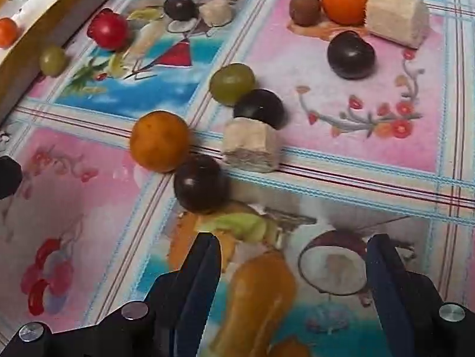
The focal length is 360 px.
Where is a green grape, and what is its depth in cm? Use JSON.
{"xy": [231, 82], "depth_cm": 19.1}
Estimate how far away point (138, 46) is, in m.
0.253
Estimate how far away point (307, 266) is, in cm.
15.0
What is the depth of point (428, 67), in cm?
20.3
